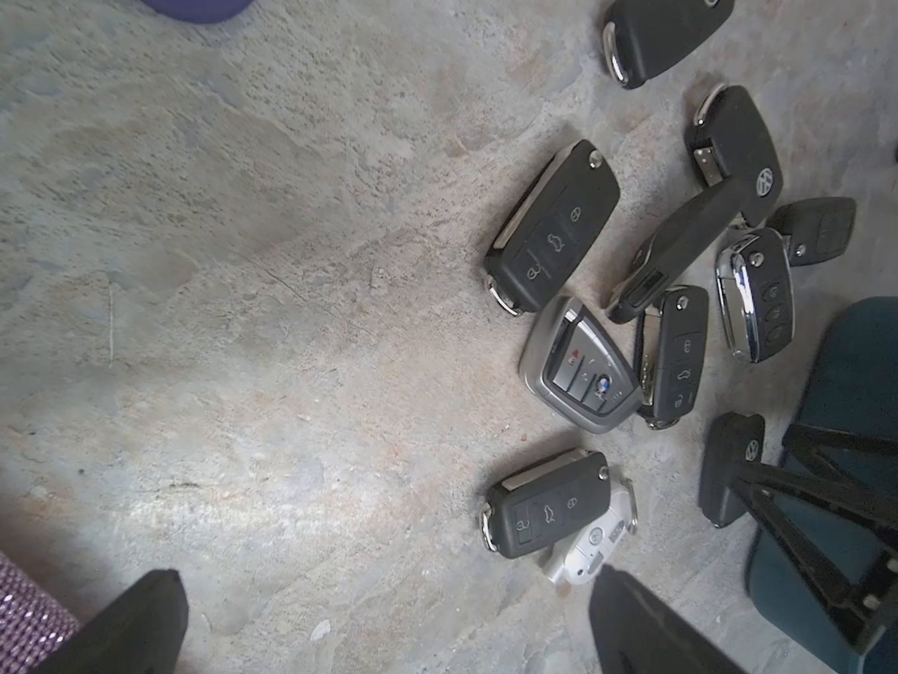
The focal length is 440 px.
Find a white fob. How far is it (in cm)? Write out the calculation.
Pixel: (579, 553)
Endpoints: (554, 582), (633, 497)
Size in the image = √((633 - 554)² + (582 - 497)²) = 116 px
Real size ≈ 5.6 cm
Depth = focal length · real size / size in the image = 440 · 5.6 / 116 = 21.2 cm
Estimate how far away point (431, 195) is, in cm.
16.2
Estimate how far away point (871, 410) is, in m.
0.263
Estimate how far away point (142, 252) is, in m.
0.129
